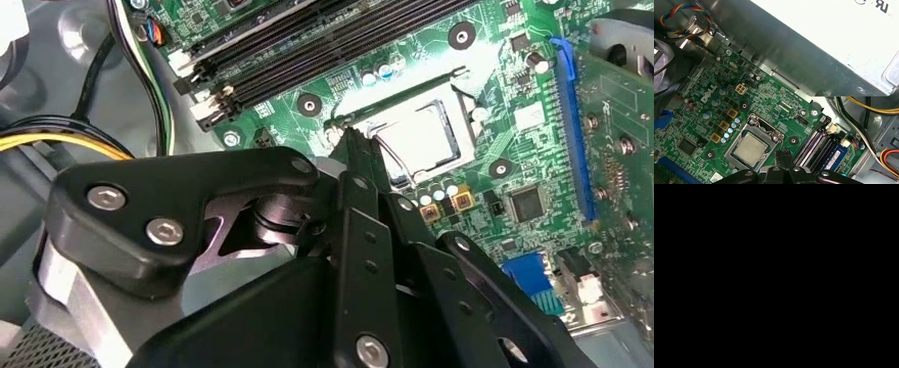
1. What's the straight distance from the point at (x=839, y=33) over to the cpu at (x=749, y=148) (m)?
0.173 metres
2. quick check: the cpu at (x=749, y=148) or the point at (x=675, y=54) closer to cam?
the point at (x=675, y=54)
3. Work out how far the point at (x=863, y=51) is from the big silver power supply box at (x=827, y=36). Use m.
0.016 metres
